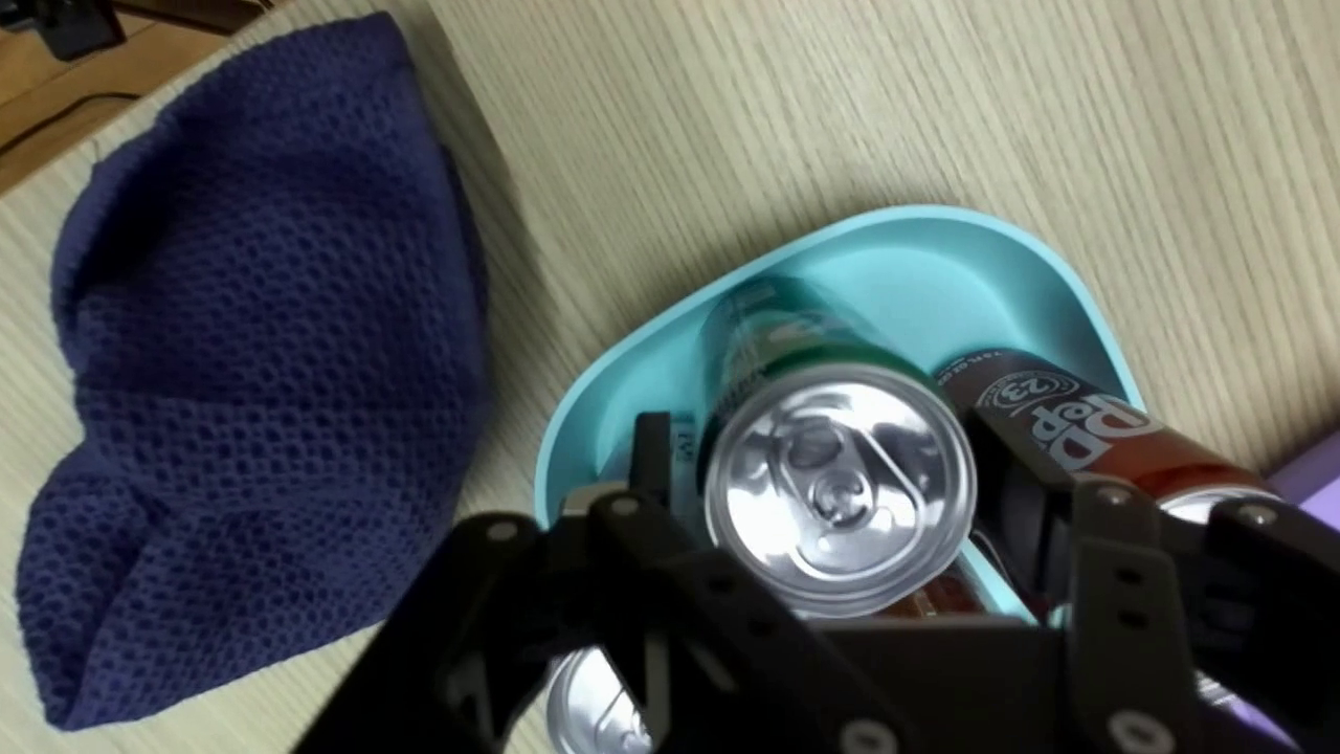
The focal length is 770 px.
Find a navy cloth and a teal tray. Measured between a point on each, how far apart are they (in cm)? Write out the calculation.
Navy cloth: pixel (278, 368), depth ≈ 19.0 cm
Teal tray: pixel (941, 283), depth ≈ 25.4 cm
Gap in the image plane ≈ 18.8 cm
Depth gap = 25.4 - 19.0 = 6.4 cm
Distance = √(gap in the image plane² + depth gap²) = √(18.8² + 6.4²) = 19.9 cm
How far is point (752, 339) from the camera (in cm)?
17.8
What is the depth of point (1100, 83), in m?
0.240
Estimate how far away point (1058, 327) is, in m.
0.250
